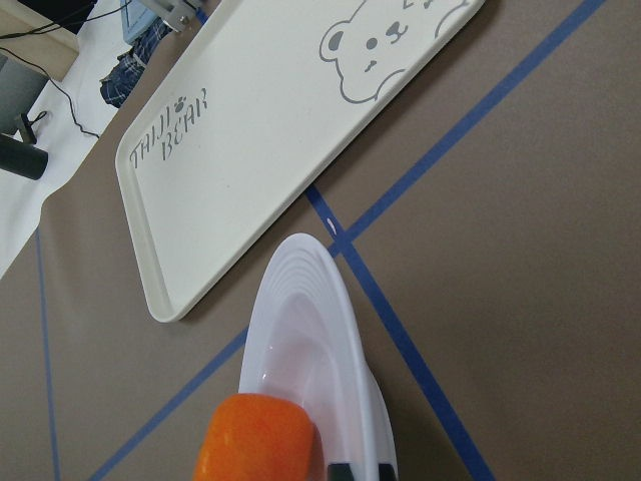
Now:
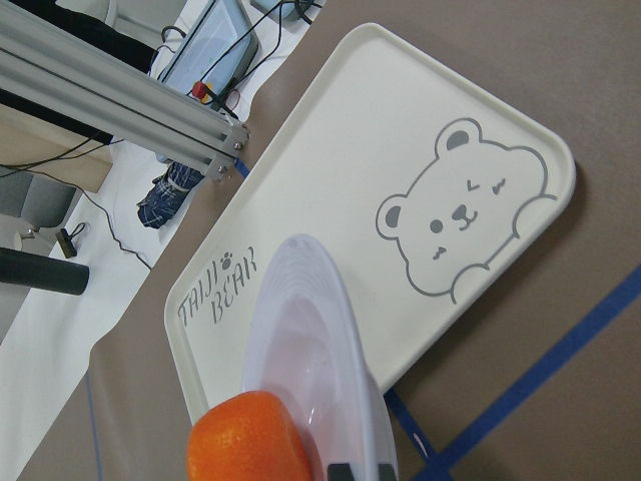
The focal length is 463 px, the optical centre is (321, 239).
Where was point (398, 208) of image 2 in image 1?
[341, 33]
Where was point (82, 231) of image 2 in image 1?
[43, 119]
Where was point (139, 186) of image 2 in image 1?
[104, 70]
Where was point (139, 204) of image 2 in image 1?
[102, 81]
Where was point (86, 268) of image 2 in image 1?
[45, 153]
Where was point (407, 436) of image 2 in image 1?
[321, 221]
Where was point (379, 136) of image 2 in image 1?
out of view
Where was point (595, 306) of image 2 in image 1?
[491, 89]
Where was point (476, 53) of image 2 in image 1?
out of view
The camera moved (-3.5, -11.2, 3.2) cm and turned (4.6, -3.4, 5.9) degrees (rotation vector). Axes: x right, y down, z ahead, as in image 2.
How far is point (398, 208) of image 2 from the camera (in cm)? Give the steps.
Same point in image 1: (341, 33)
Lens distortion: small
With the camera's turn undone = (341, 33) rotated by (-4.6, 3.4, -5.9) degrees = (349, 73)
Shift in y = 73 − 208 = -135 px
Pixels from centre = 73 − 239 = -166 px
Depth = (focal length × move down − pixels from centre × move ahead) ÷ shift = (463 × (-11.2) − (-166) × 3.2) ÷ (-135) = (-5185.6 − (-531.2)) ÷ (-135) = -4654.4 ÷ (-135) = 34.5 cm
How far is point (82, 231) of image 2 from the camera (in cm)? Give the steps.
Same point in image 1: (43, 119)
Lens distortion: small
With the camera's turn undone = (43, 119) rotated by (-4.6, 3.4, -5.9) degrees = (74, 187)
Shift in y = 187 − 231 = -44 px
Pixels from centre = 187 − 239 = -52 px
Depth = (focal length × move down − pixels from centre × move ahead) ÷ shift = (463 × (-11.2) − (-52) × 3.2) ÷ (-44) = (-5185.6 − (-166.4)) ÷ (-44) = -5019.2 ÷ (-44) = 114.1 cm
